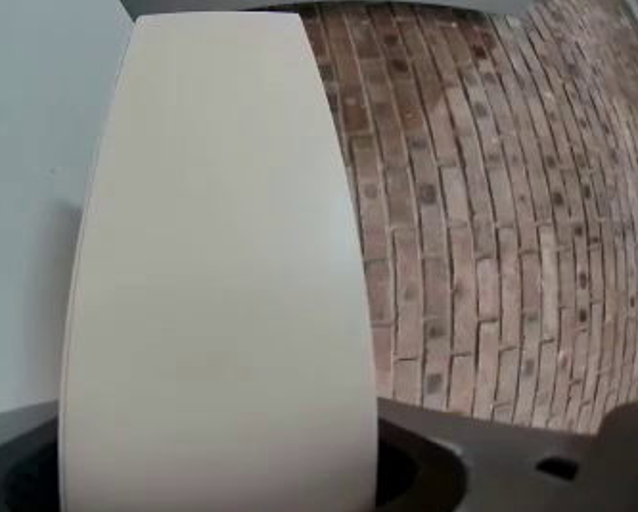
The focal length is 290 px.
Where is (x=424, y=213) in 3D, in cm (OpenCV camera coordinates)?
(20.8, -8.1, 59.1)

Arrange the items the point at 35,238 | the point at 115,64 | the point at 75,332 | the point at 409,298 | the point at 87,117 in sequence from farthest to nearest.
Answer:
the point at 409,298, the point at 115,64, the point at 87,117, the point at 35,238, the point at 75,332

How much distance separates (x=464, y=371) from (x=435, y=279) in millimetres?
198

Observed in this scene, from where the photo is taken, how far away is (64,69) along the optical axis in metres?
0.10

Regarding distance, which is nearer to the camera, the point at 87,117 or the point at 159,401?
the point at 159,401

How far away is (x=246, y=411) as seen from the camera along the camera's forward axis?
65 millimetres

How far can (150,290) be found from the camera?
0.221 ft

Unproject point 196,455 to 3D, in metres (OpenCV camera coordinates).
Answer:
(-0.026, 0.049, 0.057)

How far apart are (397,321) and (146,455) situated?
1.831 feet

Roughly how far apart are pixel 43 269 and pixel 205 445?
11.6 cm

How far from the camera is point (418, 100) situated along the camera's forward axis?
0.61m

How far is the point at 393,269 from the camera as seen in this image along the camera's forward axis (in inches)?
22.67

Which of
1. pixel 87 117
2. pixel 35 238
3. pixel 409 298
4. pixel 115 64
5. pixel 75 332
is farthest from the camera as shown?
pixel 409 298

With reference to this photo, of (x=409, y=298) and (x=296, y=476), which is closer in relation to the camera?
(x=296, y=476)

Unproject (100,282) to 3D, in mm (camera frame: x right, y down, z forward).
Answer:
(-58, 8, 63)

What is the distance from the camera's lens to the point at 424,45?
2.044 ft

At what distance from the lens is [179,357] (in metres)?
0.06

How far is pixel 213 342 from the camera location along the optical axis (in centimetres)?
6.8

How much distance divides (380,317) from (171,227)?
53.2 centimetres

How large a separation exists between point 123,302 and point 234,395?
3.9 centimetres

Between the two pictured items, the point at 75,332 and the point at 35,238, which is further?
the point at 35,238

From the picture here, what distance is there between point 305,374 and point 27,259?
0.13m

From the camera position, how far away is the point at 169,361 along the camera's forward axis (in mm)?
63
